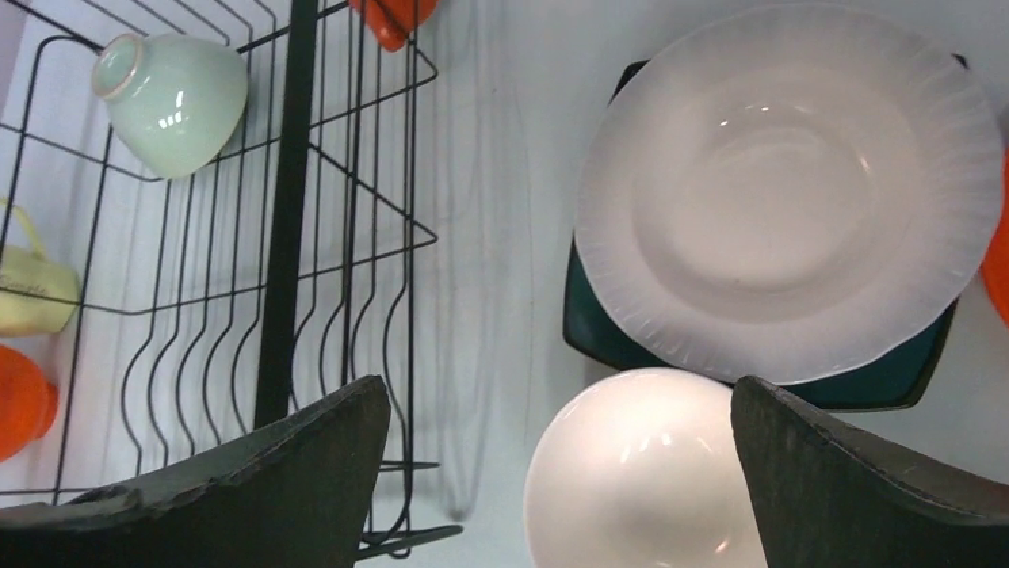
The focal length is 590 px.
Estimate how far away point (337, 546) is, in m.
0.117
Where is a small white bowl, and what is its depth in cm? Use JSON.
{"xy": [650, 504], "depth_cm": 29.4}
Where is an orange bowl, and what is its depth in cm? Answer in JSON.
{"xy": [8, 404], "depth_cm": 46.4}
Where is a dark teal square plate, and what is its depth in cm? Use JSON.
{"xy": [875, 382], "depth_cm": 25.1}
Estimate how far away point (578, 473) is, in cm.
27.1
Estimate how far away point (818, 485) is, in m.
0.099
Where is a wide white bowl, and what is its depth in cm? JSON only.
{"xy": [786, 186], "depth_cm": 28.8}
